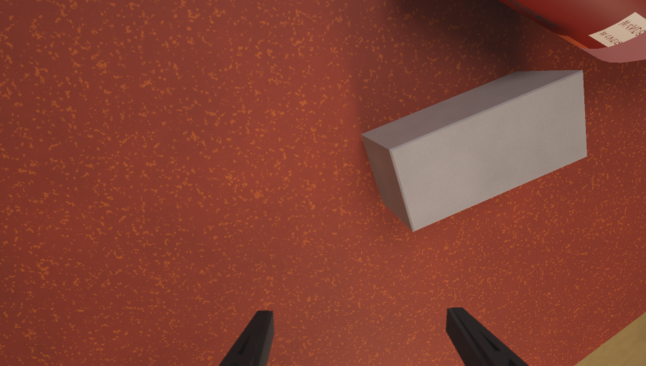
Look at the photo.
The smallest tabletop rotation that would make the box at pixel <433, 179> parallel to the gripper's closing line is 19 degrees.
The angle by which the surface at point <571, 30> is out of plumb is 3 degrees.
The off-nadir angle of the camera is 21 degrees.
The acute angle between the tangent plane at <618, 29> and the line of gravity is 26 degrees.
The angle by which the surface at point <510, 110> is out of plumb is 90 degrees.
